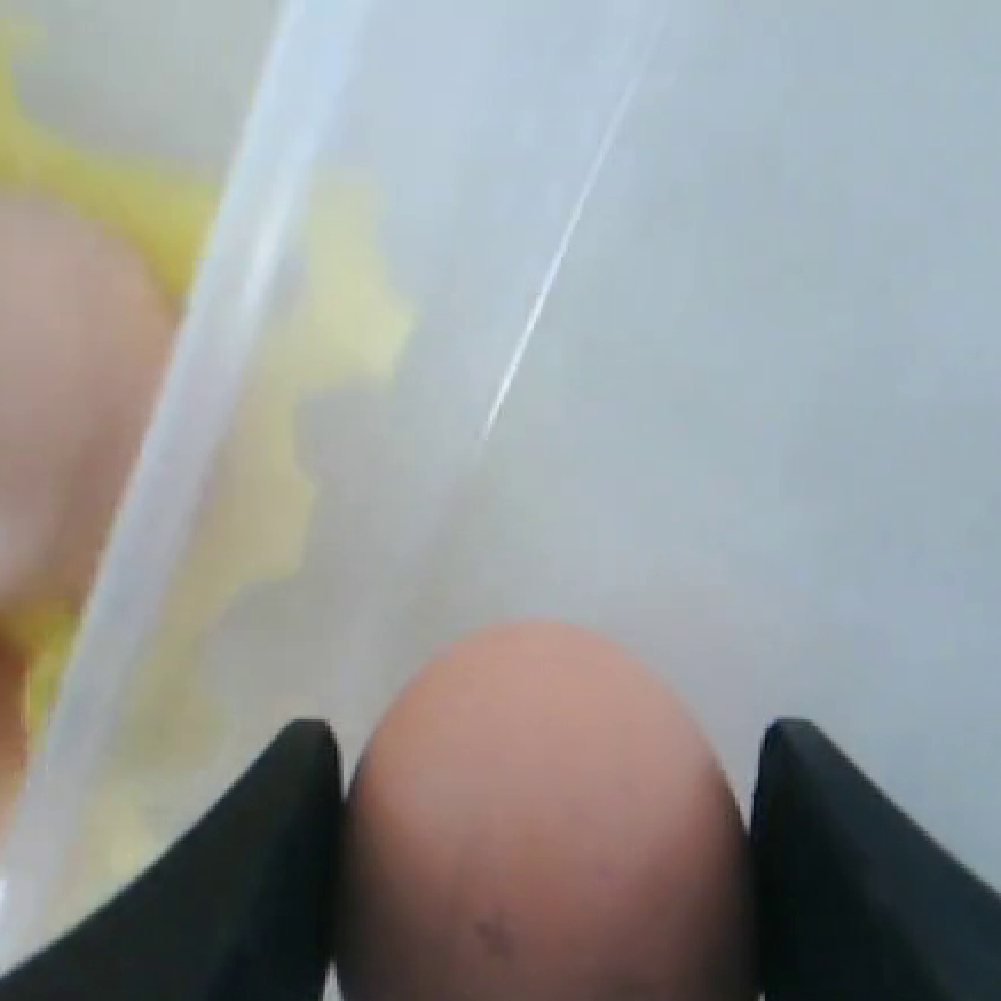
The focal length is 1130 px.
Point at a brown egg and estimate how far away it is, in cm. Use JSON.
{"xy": [548, 921], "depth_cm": 9.3}
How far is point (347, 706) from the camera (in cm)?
16.9
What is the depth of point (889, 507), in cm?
14.5
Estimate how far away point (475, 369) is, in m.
0.162
